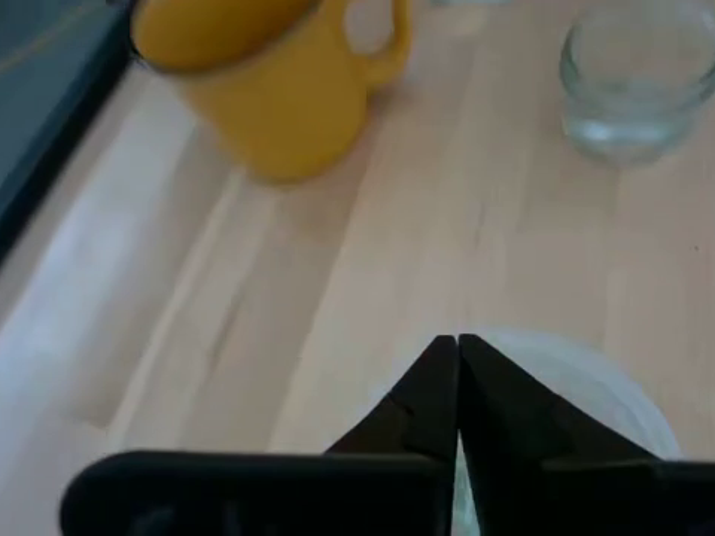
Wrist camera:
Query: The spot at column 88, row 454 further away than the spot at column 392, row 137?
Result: No
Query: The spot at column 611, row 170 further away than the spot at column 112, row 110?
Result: No
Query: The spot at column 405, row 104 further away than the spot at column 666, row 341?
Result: Yes
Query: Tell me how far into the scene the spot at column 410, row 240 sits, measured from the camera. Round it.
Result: It's roughly 27 cm from the lens.
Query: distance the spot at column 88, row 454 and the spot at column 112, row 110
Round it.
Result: Approximately 27 cm.
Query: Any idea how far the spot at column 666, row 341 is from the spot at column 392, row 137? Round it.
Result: I get 19 cm.
